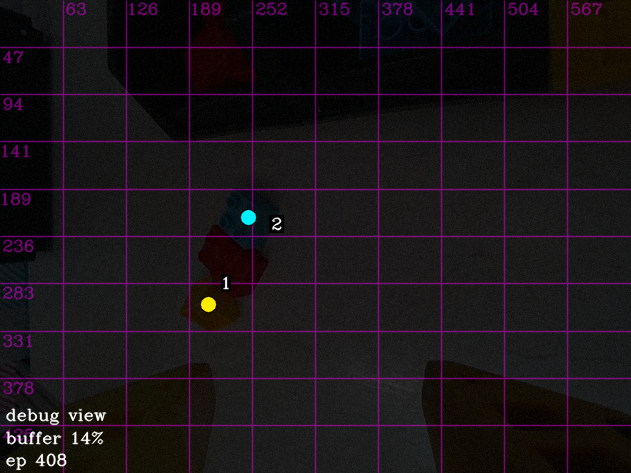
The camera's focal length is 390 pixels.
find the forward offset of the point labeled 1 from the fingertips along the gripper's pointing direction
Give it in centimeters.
16.5
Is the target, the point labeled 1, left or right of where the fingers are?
left
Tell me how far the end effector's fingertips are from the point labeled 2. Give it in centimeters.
17.7
